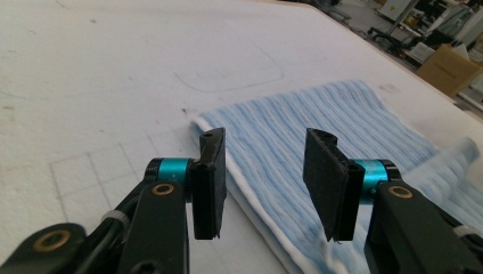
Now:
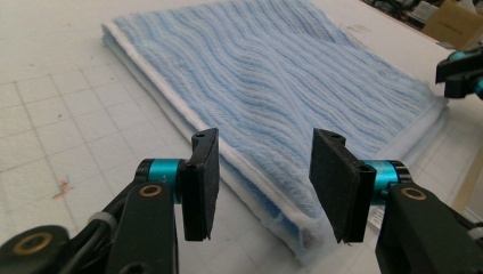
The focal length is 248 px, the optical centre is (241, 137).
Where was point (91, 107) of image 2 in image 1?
hidden
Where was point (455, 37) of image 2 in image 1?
[449, 79]
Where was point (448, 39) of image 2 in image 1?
[442, 81]
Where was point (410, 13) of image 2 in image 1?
[408, 52]
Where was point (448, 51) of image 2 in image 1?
[470, 117]
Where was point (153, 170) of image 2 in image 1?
on the gripper
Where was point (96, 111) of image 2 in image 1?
hidden
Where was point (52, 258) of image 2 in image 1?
on the gripper
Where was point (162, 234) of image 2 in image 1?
on the gripper
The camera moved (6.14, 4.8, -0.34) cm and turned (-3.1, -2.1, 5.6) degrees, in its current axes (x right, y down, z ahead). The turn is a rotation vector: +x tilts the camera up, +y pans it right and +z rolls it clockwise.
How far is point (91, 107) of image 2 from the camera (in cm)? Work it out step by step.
Same point in image 1: hidden, so can't triangulate
Estimated depth ≈ 16.4 cm
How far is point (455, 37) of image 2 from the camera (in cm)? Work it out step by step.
Same point in image 1: (449, 79)
Lens distortion: small
With the camera's turn undone = (449, 79) rotated by (3.1, 2.1, -5.6) degrees = (461, 41)
Shift in x = 461 − 455 = 6 px, too small to triangulate
Estimated depth ≈ 238.1 cm
